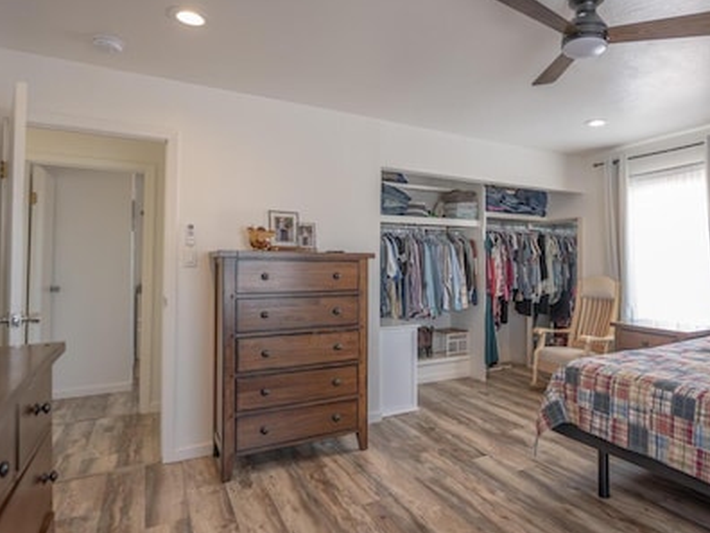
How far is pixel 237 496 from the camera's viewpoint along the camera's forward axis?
263 cm

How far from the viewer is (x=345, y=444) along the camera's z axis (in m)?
3.26

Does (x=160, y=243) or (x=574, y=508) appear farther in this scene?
(x=160, y=243)

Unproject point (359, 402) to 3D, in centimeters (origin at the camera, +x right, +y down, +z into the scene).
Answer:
(6, 87, 309)

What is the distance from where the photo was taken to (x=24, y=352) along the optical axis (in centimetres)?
155

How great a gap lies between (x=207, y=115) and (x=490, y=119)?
2015mm

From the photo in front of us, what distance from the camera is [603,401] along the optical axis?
85.7 inches

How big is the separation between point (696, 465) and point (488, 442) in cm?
145

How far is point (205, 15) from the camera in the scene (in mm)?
2276

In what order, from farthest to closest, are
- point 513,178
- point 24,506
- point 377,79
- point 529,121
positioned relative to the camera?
point 513,178 > point 529,121 > point 377,79 > point 24,506

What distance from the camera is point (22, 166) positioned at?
2384 millimetres

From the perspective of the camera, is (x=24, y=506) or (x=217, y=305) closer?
(x=24, y=506)

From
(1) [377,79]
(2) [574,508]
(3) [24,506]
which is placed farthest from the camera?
(1) [377,79]

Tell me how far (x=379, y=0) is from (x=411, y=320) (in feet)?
10.7

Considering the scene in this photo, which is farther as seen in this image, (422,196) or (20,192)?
(422,196)

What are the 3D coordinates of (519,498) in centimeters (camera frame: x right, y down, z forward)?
(86, 120, 237)

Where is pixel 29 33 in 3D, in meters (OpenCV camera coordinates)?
(-1.54, -1.14, 2.61)

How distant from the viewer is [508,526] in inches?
83.7

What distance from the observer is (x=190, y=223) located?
3.19 m

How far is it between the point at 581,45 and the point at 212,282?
2513 millimetres

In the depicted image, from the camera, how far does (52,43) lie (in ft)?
8.91

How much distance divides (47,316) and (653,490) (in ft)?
15.4

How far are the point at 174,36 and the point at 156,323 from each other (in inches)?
89.4
